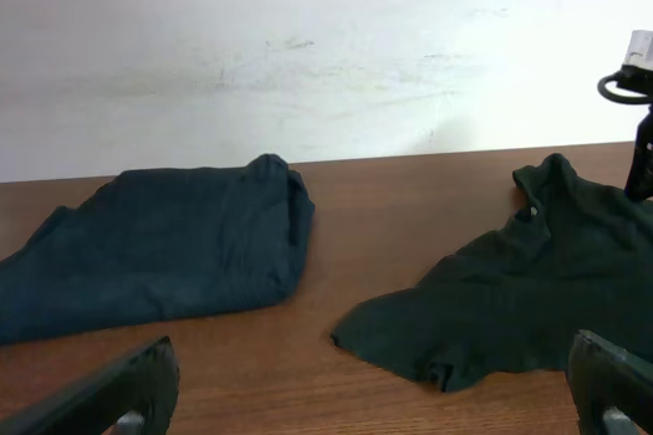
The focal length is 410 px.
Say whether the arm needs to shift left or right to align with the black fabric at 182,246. Left
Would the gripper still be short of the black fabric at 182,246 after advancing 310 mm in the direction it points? Nope
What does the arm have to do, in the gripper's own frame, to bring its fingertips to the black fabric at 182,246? Left by 177 mm / down by 119 mm / forward by 246 mm
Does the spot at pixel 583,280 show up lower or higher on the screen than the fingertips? Higher
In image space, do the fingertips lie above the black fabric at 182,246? Nope
